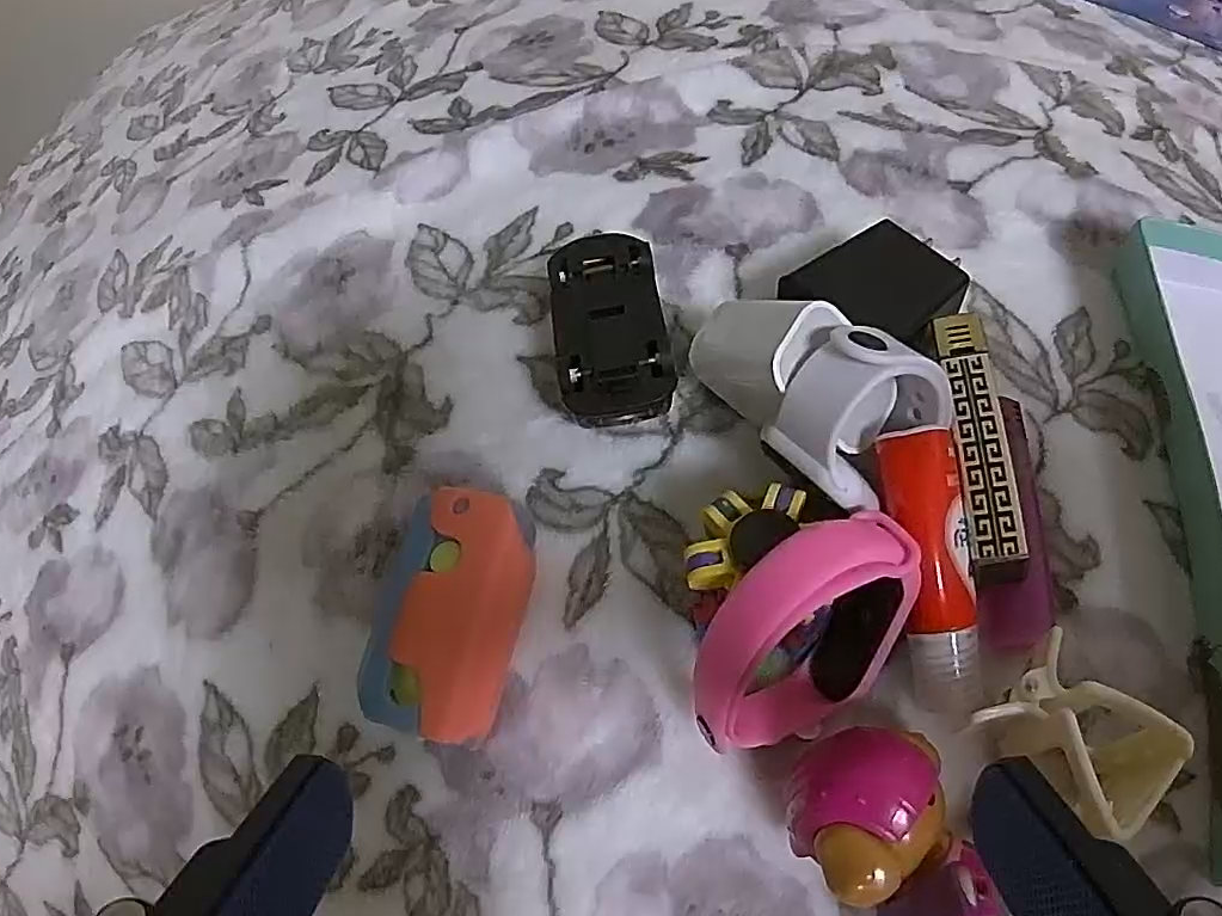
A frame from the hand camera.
**Question:** If a horizontal line swept down the image from its top edge, which would it touch first, the red tube or the black car at column 608, row 346?
a. the red tube b. the black car
**Answer:** b

**Question:** If the robot visits the red tube first and then the black car at column 608, row 346, which way does it travel between them, left or right?
a. right b. left
**Answer:** b

**Question:** From the camera's view, the space between the red tube and the black car at column 608, row 346 lies on which side of the black car at column 608, row 346, right or left?
a. left b. right
**Answer:** b

**Question:** After a quarter turn clockwise of the image, which of the orange car at column 453, row 615 or the black car at column 608, row 346 lies closer to the left edge?
a. the black car b. the orange car
**Answer:** b

